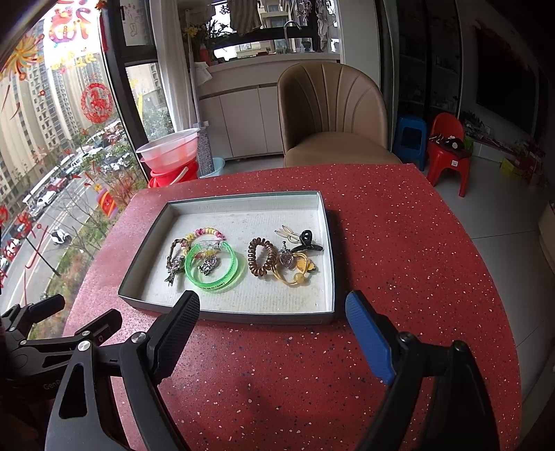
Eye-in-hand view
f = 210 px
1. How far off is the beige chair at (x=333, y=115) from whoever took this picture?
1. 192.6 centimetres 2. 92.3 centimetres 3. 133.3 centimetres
2
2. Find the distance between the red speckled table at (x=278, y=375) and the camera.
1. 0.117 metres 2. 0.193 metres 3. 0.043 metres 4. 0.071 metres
2
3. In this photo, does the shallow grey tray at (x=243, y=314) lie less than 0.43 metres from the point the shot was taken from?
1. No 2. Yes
2
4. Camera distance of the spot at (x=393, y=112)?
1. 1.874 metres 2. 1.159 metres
2
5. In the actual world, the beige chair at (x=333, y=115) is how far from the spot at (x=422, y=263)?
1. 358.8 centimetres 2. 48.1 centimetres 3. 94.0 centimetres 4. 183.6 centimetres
3
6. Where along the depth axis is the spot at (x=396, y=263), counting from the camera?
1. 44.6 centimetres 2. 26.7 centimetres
2
